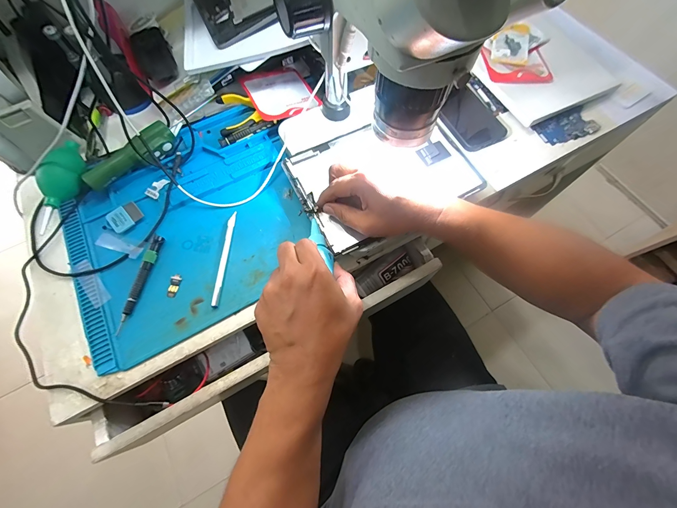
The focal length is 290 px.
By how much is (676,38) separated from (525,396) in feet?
3.878

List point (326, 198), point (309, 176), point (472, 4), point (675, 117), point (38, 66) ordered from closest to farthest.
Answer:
point (472, 4)
point (326, 198)
point (309, 176)
point (38, 66)
point (675, 117)

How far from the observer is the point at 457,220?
12.53 inches

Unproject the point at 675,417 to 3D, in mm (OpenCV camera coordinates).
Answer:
(236, 115, 204)

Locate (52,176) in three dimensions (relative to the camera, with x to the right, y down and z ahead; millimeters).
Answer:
(-390, -106, 395)

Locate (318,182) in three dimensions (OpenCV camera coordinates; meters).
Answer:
(-0.028, -0.099, 0.402)

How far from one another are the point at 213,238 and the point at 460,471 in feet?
1.294

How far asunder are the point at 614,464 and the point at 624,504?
0.080 feet

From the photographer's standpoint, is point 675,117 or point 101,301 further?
point 675,117

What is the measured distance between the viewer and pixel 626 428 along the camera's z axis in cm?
22.2

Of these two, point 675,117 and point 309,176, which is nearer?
point 309,176

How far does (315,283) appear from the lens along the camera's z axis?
0.260 metres

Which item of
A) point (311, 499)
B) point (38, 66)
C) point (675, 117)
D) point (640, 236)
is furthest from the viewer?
point (640, 236)

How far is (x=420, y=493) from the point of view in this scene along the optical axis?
26.9 centimetres

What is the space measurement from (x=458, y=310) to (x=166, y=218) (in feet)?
3.337

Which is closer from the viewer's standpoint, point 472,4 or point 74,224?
point 472,4

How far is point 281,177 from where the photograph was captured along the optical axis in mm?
440

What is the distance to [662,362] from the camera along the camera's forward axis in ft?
0.799

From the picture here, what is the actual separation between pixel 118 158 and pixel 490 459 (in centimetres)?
58.7

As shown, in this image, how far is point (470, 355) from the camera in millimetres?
543

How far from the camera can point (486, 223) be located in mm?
327

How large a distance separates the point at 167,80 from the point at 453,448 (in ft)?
2.105

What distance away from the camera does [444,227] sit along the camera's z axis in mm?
321
